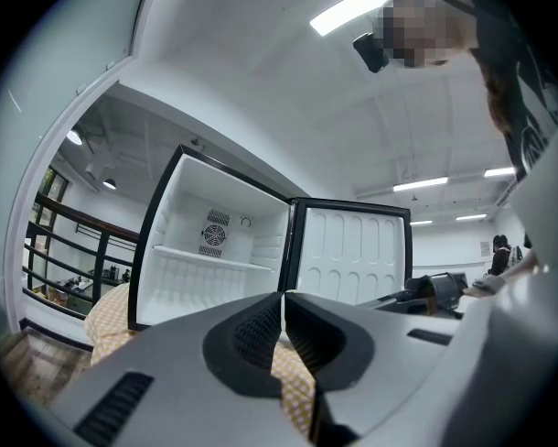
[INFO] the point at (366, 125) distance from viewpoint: 216.7 cm
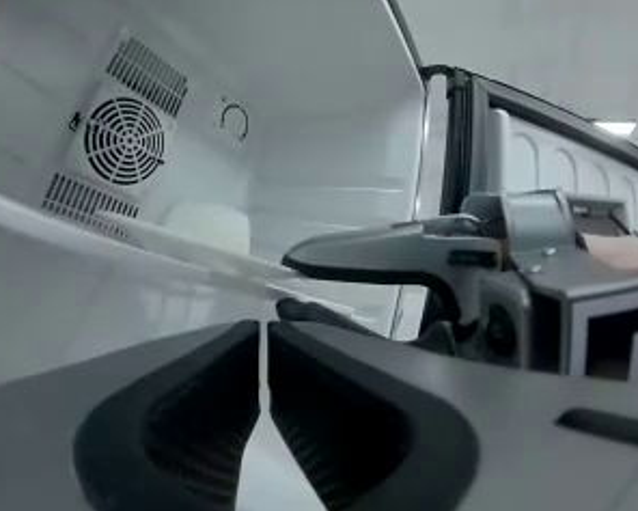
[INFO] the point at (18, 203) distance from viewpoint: 18.2 cm
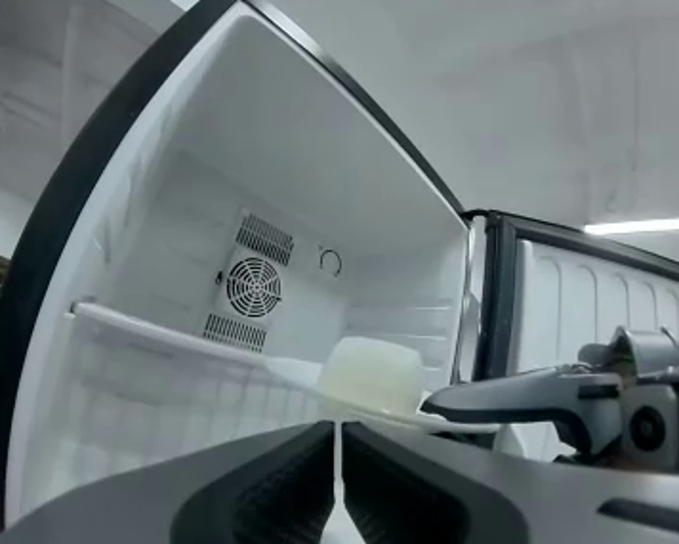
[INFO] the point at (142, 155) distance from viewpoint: 14.1 cm
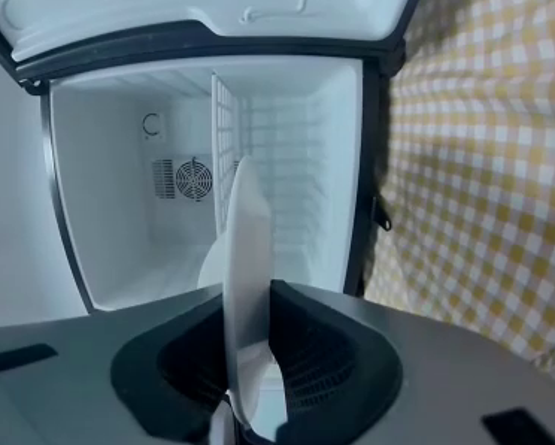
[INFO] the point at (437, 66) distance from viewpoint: 15.3 cm
